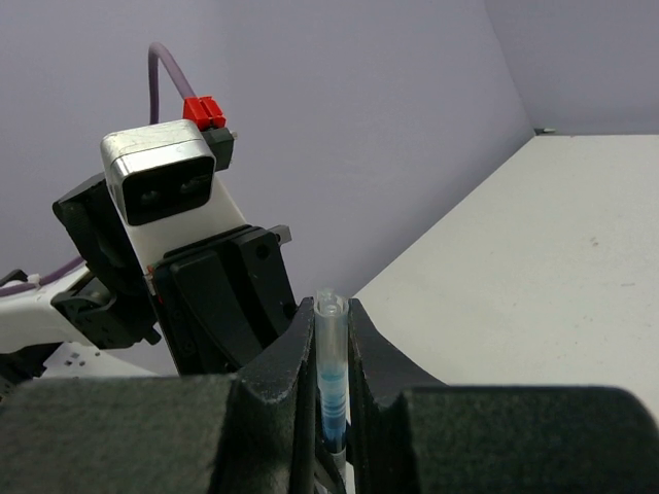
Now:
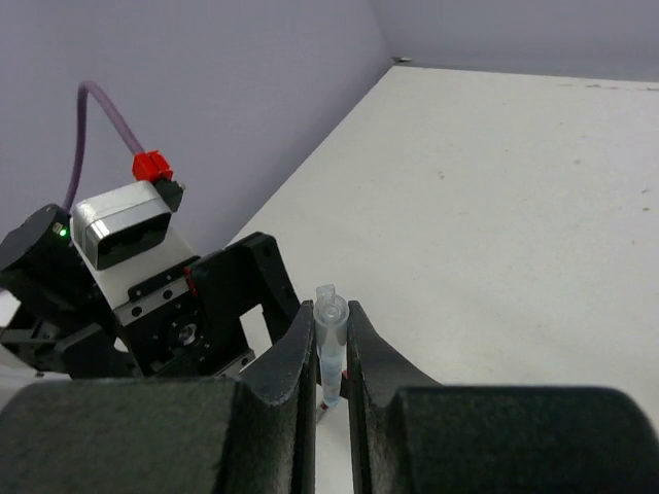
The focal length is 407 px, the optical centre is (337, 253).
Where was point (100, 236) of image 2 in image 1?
moved
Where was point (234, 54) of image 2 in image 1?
[371, 121]
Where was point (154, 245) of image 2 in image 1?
moved
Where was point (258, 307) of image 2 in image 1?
hidden
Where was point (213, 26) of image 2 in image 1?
[355, 96]
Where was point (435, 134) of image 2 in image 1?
[585, 200]
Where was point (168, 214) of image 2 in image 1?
moved
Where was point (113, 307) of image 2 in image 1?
moved
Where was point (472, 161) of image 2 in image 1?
[637, 227]
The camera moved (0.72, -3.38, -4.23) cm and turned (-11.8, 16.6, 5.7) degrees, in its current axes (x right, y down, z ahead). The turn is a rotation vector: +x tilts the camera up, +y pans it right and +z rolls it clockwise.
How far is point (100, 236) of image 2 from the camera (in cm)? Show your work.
Match in image 1: it moved, so can't triangulate
Depth ≈ 19.0 cm
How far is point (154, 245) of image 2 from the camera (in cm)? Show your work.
Match in image 1: it moved, so can't triangulate
Depth ≈ 22.8 cm
